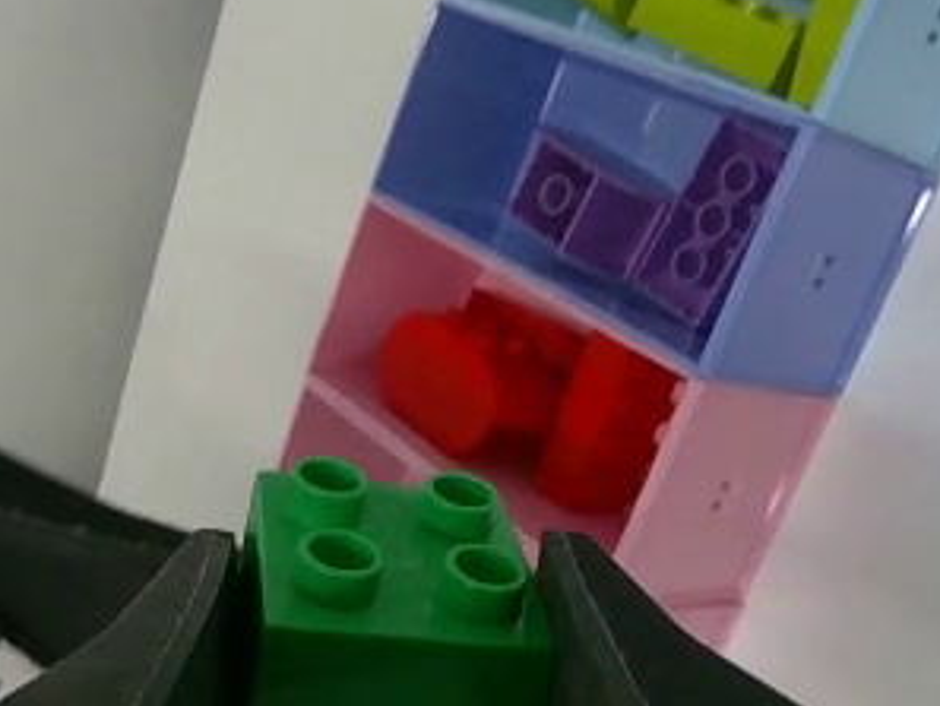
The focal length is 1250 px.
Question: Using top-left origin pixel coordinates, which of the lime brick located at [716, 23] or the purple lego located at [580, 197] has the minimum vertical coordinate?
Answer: The lime brick.

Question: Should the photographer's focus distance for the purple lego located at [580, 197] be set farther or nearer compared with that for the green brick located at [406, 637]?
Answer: Farther.

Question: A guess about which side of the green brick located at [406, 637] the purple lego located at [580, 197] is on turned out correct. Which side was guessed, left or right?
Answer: Right.

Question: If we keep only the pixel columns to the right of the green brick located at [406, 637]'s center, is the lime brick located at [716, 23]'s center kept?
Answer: Yes.

